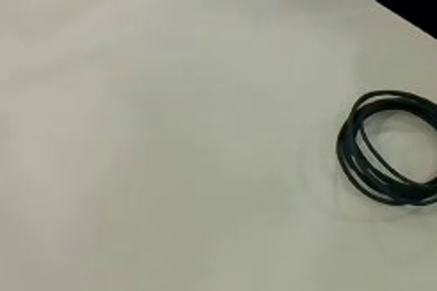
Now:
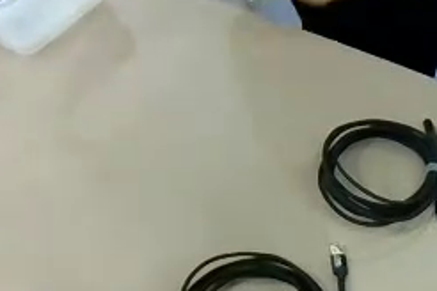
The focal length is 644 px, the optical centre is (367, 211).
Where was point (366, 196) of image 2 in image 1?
[386, 171]
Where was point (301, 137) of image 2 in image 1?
[323, 96]
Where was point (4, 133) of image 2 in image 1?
[0, 31]
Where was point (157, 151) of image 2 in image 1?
[167, 81]
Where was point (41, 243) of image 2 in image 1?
[28, 162]
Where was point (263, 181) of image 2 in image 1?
[279, 135]
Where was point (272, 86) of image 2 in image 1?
[299, 33]
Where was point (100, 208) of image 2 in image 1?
[98, 133]
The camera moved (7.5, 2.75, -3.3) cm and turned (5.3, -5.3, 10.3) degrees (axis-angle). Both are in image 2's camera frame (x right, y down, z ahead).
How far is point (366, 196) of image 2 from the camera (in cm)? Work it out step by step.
In image 1: (386, 171)
Lens distortion: small
Without the rotation = (386, 171) rotated by (-5.3, 5.3, -10.3) degrees = (443, 222)
Shift in x = 443 − 366 = 77 px
Pixels from centre = 443 − 367 = 76 px
Depth = (focal length × move right − pixels from centre × move ahead) ÷ shift = (644 × 7.5 − 76 × (-3.3)) ÷ 77 = (4830 − (-250.8)) ÷ 77 = 5080.8 ÷ 77 = 66.0 cm
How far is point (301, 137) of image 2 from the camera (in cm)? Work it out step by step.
In image 1: (323, 96)
Lens distortion: small
Without the rotation = (323, 96) rotated by (-5.3, 5.3, -10.3) degrees = (368, 161)
Shift in x = 368 − 301 = 67 px
Pixels from centre = 368 − 367 = 1 px
Depth = (focal length × move right − pixels from centre × move ahead) ÷ shift = (644 × 7.5 − 1 × (-3.3)) ÷ 67 = (4830 − (-3.3)) ÷ 67 = 4833.3 ÷ 67 = 72.1 cm
